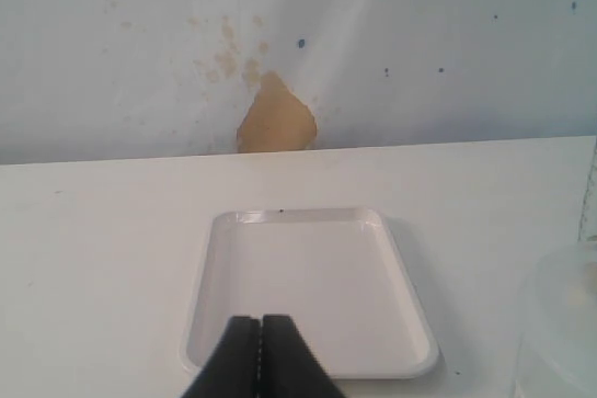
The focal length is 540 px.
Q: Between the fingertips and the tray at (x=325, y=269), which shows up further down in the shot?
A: The fingertips.
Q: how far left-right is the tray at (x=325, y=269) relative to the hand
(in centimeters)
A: 6.5 cm to the right.
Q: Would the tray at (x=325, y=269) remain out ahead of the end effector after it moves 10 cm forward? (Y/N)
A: Y.
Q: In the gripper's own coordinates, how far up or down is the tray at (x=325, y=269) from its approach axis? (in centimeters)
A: 15.0 cm down.
